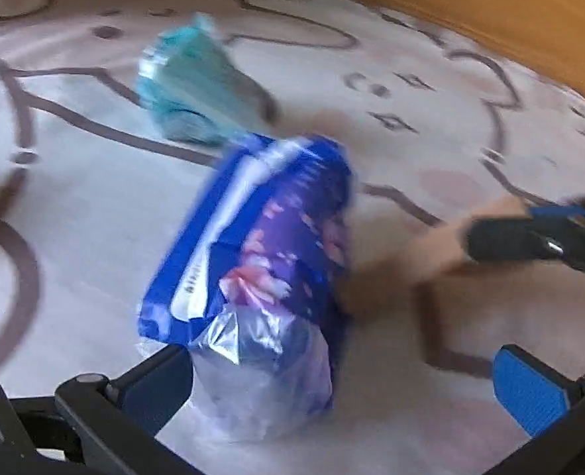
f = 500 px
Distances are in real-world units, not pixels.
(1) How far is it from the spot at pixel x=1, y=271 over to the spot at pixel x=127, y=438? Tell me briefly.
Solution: 138 millimetres or so.
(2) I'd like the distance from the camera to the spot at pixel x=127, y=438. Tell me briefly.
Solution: I'd say 76 millimetres.
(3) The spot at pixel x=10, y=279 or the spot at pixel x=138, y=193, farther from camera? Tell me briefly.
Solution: The spot at pixel x=138, y=193.
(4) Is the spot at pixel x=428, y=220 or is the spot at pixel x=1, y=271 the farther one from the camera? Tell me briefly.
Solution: The spot at pixel x=428, y=220 is the more distant one.
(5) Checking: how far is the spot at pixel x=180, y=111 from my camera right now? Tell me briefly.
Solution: 249 millimetres or so.
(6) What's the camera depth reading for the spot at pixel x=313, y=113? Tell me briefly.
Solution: 337 millimetres, roughly.
